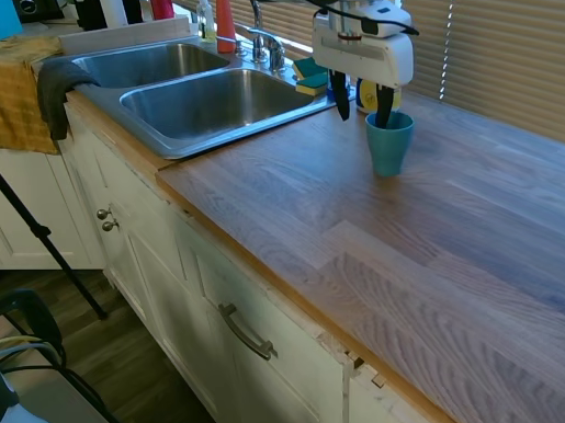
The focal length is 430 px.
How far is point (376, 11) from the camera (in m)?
0.61
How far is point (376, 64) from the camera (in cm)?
65.0
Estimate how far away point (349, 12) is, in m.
0.62
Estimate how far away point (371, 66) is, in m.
0.66
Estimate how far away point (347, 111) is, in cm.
78.1
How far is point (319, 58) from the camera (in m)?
0.74
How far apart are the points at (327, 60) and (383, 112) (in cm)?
13.3
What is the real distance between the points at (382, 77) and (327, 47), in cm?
12.5
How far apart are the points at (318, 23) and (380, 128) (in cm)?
20.0
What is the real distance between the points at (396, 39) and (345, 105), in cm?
18.9
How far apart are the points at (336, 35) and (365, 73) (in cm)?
8.0
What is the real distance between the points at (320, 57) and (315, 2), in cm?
19.1
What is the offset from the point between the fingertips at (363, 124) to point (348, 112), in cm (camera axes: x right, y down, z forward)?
-2.7, -2.4, 1.9
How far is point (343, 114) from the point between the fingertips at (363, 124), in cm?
4.2
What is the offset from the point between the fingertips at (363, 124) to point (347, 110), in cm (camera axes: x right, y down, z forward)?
-2.9, -2.8, 1.5
